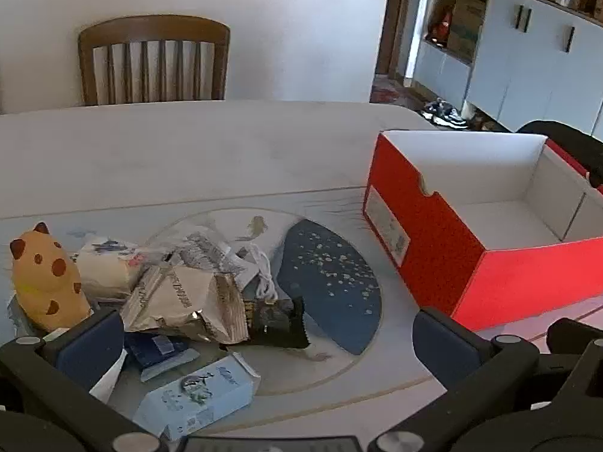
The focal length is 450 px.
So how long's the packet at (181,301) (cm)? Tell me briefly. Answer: Roughly 9.8 centimeters at its longest.
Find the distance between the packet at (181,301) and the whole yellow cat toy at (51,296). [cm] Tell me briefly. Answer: It's about 11.0 centimeters.
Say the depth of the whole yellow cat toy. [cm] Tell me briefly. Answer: It's 27.5 centimeters away.
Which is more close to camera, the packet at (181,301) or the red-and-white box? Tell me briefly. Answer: Going with the packet.
